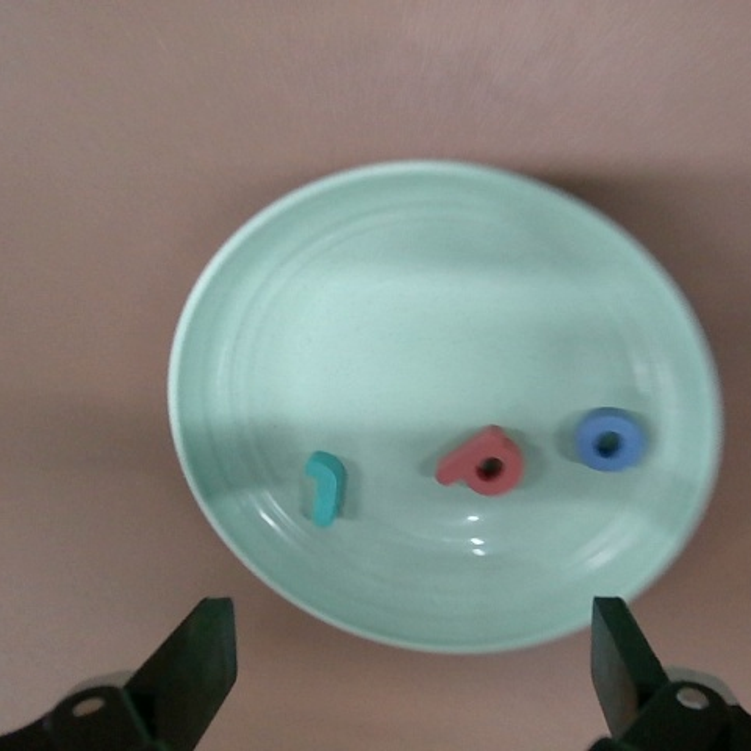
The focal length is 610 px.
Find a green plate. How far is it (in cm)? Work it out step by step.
Position in the image: (420, 266)
Endpoints: (170, 355), (719, 460)
Size in pixels = sqrt((719 - 170)**2 + (460 - 355)**2) = 559 px
Real size ~ 19.3 cm
Distance = focal length * real size / size in pixels = 610 * 19.3 / 559 = 21.1 cm
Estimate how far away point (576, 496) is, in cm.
24.2
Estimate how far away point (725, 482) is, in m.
0.241
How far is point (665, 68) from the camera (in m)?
0.186
